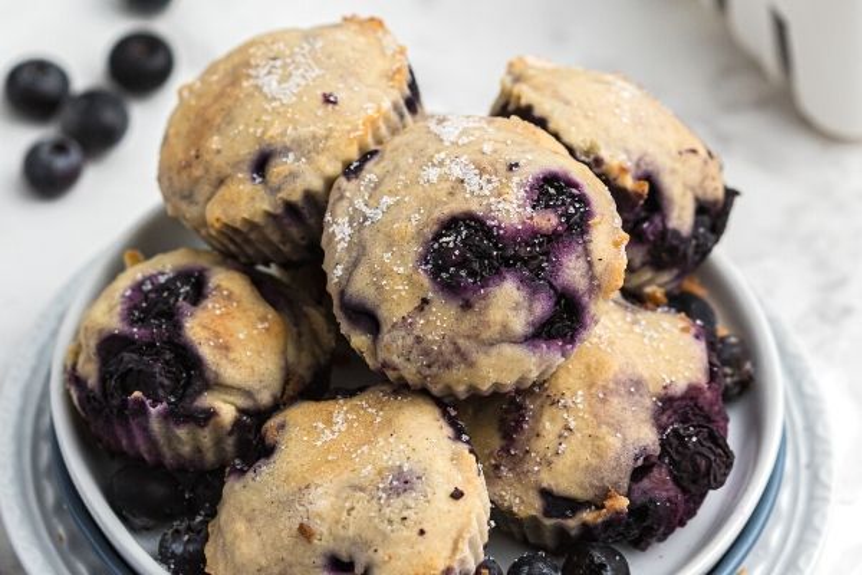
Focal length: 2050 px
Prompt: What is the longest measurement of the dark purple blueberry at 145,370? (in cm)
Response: 2.2 cm

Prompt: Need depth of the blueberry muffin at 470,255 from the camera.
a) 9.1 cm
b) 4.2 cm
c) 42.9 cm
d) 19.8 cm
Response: c) 42.9 cm

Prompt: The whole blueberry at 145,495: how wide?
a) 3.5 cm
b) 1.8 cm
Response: b) 1.8 cm

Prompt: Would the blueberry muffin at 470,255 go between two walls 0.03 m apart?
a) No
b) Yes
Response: a) No

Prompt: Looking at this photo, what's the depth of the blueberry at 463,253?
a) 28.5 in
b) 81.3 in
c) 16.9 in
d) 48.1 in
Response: c) 16.9 in

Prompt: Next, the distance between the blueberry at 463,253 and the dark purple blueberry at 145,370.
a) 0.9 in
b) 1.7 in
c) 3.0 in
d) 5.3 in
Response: c) 3.0 in

